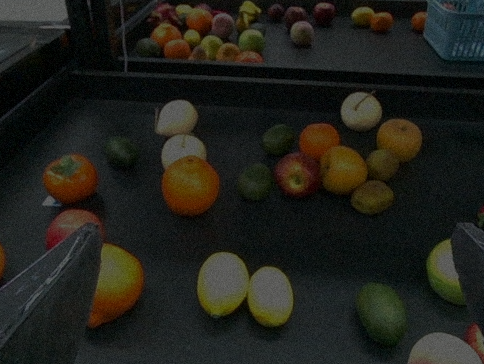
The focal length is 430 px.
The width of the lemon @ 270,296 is 6.0 centimeters.
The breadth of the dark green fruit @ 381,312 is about 5.5 centimeters.
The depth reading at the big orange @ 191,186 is 69.6 centimeters.
